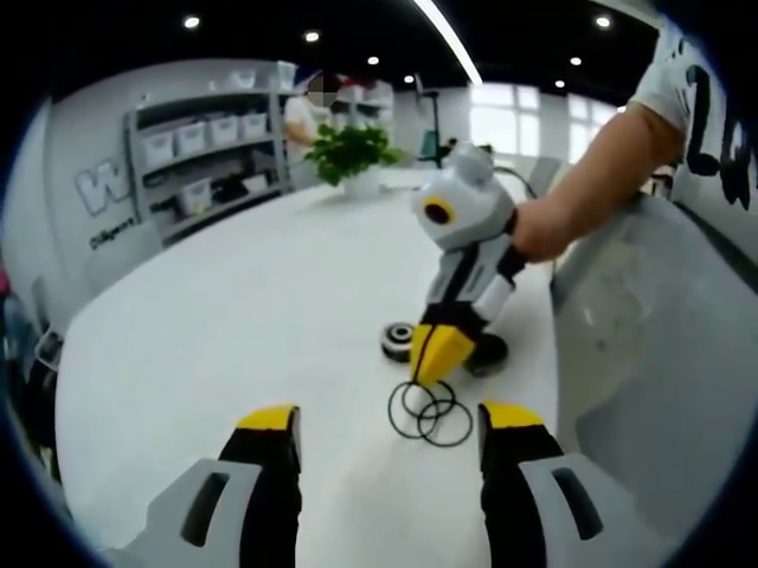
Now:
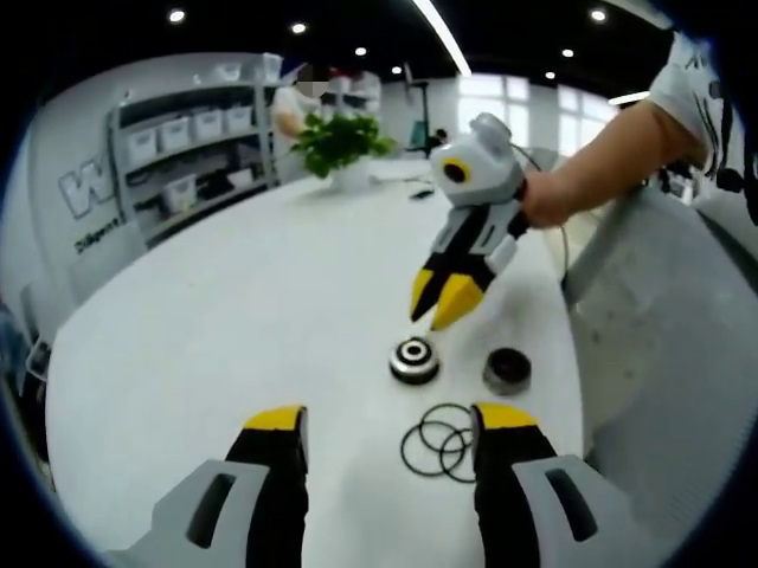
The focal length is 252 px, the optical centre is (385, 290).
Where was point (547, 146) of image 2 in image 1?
[557, 155]
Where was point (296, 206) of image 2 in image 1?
[309, 212]
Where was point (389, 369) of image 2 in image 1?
[381, 350]
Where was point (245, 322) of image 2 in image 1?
[259, 310]
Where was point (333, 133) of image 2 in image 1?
[344, 142]
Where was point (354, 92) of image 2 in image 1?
[367, 101]
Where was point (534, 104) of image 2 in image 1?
[544, 113]
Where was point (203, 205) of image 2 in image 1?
[218, 208]
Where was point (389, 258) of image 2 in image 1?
[390, 259]
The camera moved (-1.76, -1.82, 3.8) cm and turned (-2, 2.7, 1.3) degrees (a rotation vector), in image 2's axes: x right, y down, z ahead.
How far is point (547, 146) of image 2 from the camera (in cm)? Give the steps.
Match in image 1: (557, 155)
Lens distortion: too large to triangulate
Depth ≈ 345.3 cm
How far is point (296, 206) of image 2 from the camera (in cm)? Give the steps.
Match in image 1: (309, 212)
Lens distortion: small
Without the rotation = (309, 212) rotated by (2, -2.7, -1.3) degrees = (293, 203)
Shift in x = 293 - 296 = -3 px, too small to triangulate
Depth ≈ 75.0 cm
